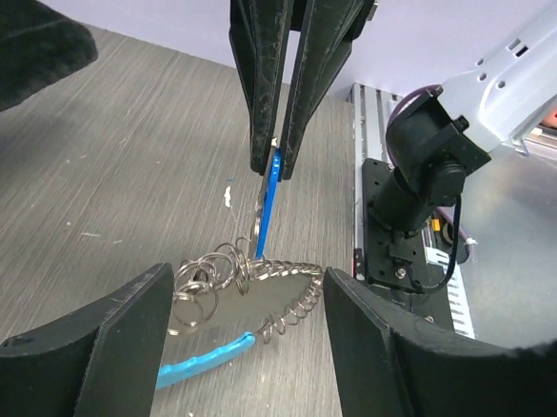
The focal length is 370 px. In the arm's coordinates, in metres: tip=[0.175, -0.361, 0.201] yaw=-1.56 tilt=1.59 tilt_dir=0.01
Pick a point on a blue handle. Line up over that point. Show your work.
Blue handle: pixel (170, 375)
Where the gripper would land: (206, 404)
Gap right in the image ≈ -0.029 m
Gap up in the image ≈ 0.010 m
Image right, in the arm's axes = (cos(yaw), sin(yaw)) = (cos(-1.56), sin(-1.56)) = (0.011, -1.000)
Image up, in the arm's axes = (-sin(yaw), cos(yaw)) = (1.000, 0.011)
Move = gap right × image right + gap up × image up = -0.029 × (0.011, -1.000) + 0.010 × (1.000, 0.011) = (0.010, 0.029) m
New position = tip + move = (0.175, -0.361) + (0.010, 0.029) = (0.185, -0.332) m
Length of the move = √(0.010² + 0.029²) = 0.031 m
Lined up to begin with (within 0.02 m)? 0.031 ≥ 0.02, so no
